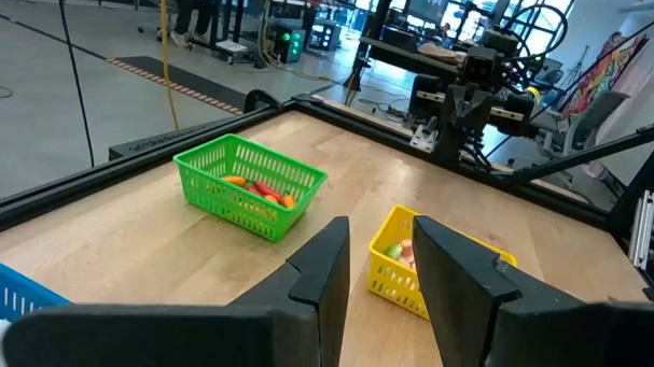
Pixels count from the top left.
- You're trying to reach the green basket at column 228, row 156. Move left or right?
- Confirmed: left.
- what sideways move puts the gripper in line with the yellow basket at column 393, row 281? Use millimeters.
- Looks like 35 mm right.
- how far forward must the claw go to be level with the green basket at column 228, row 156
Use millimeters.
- Estimated 358 mm.
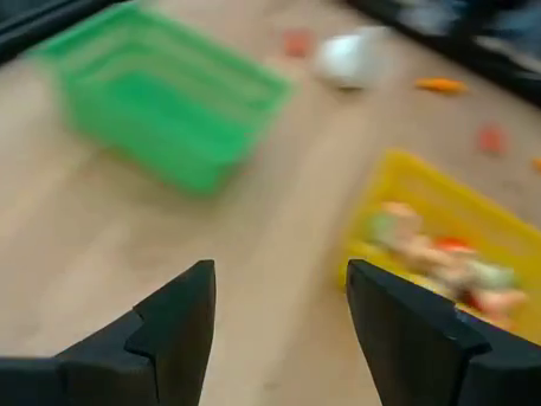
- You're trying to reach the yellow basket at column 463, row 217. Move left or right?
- Confirmed: right.
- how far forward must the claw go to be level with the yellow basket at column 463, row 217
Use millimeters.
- Estimated 187 mm.
